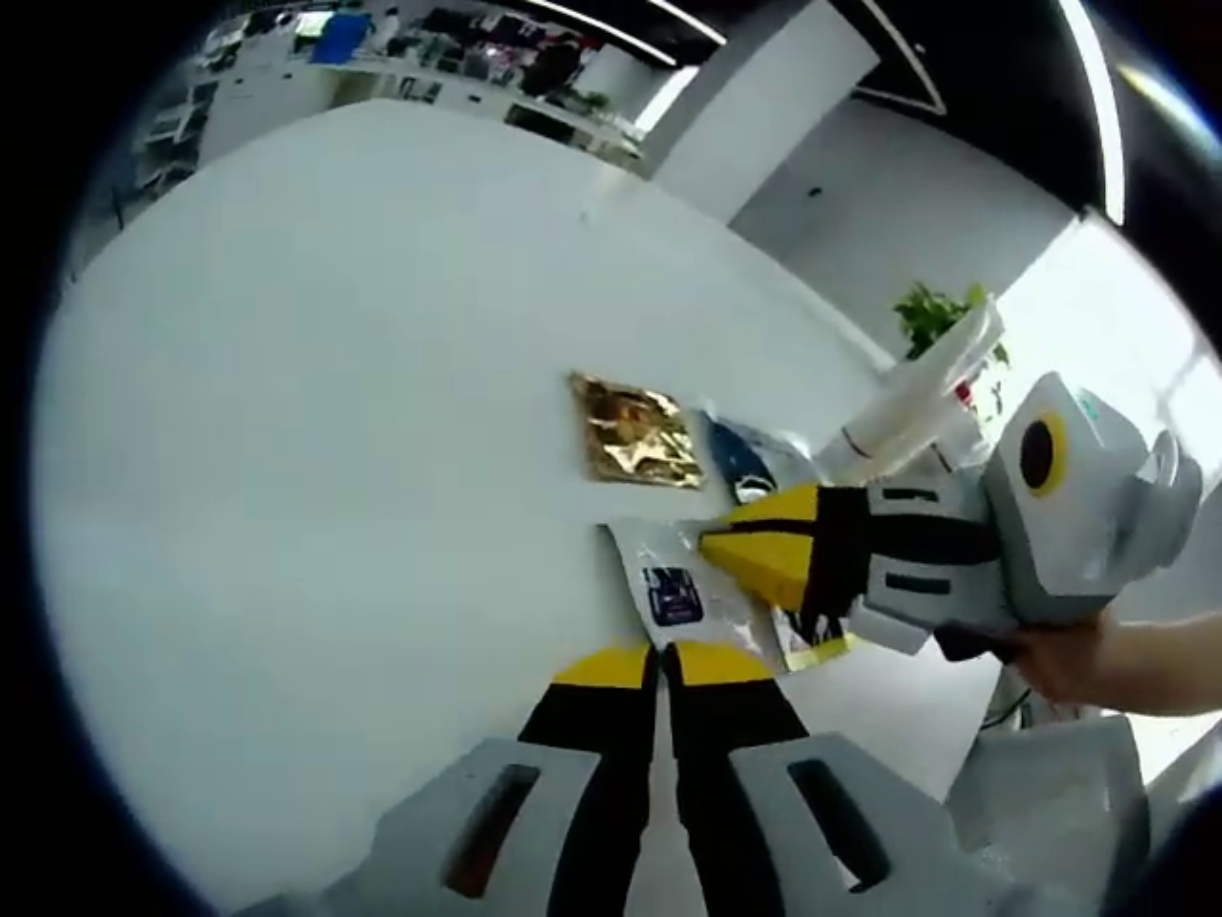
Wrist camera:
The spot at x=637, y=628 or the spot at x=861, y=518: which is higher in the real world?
spot at x=861, y=518
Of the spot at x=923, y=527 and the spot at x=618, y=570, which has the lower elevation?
spot at x=618, y=570
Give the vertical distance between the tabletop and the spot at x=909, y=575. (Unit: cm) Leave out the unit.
6.6
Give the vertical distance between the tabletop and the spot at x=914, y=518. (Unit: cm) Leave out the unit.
7.2
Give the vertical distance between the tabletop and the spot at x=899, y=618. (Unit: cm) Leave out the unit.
6.0
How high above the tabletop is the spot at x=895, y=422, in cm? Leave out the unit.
6.8
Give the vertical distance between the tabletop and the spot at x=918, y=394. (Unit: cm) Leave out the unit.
9.6
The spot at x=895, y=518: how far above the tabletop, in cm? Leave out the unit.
6.6
